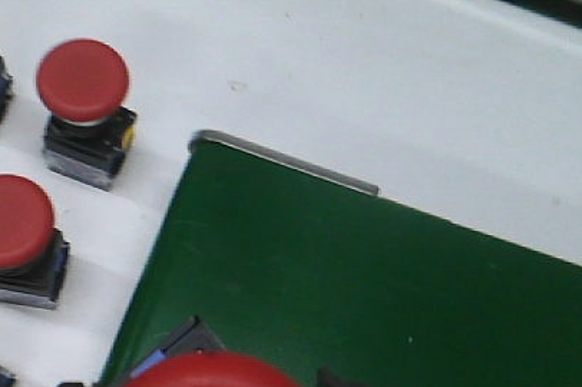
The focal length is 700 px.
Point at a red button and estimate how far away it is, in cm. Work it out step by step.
Pixel: (83, 80)
Edge pixels: (37, 80), (128, 80)
Size in pixels = 128 - 37 = 91 px
Physical size ~ 3.6 cm
Distance from the camera = focal length * physical size / size in pixels = 700 * 3.6 / 91 = 27.7 cm
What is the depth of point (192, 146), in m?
0.295
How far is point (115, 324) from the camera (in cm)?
33.0
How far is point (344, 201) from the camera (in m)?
0.286
